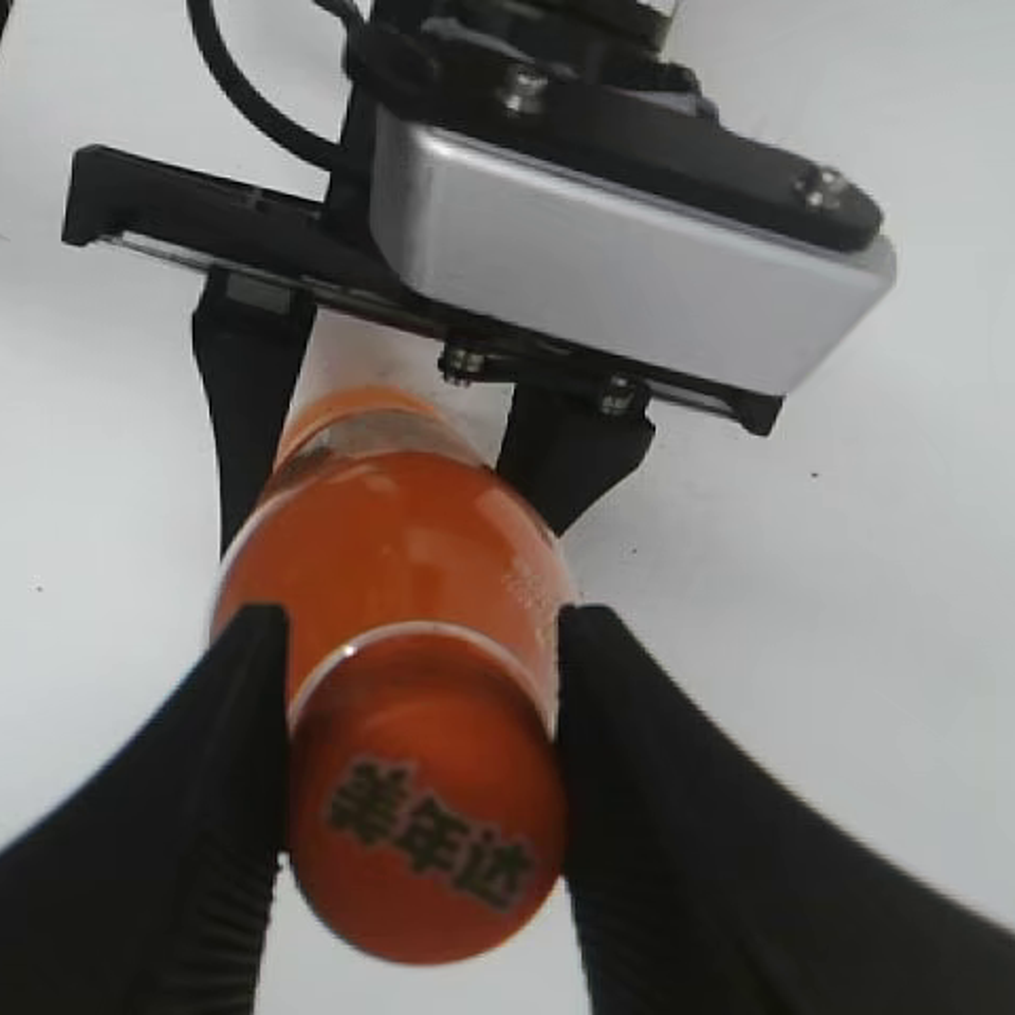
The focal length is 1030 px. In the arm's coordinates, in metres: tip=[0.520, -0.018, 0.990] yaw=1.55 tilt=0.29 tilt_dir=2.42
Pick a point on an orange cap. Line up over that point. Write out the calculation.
Orange cap: at (426, 829)
Spot straight below the gripper: (428, 687)
Offset right in the picture ≈ -0.004 m
Offset up in the picture ≈ -0.006 m
Picture right, in the arm's axes = (cos(yaw), sin(yaw)) = (cos(1.55), sin(1.55)) = (0.021, 1.000)
Picture up, in the arm's axes = (-sin(yaw), cos(yaw)) = (-1.000, 0.021)
Move = offset right × picture right + offset up × picture up = -0.004 × (0.021, 1.000) + (-0.006) × (-1.000, 0.021) = (0.006, -0.004) m
Goal = tip + move = (0.520, -0.018) + (0.006, -0.004) = (0.526, -0.022) m
Length of the move = √(0.006² + (-0.004)²) = 0.007 m
Lined up already (within 0.02 m)? 0.007 < 0.02, so yes
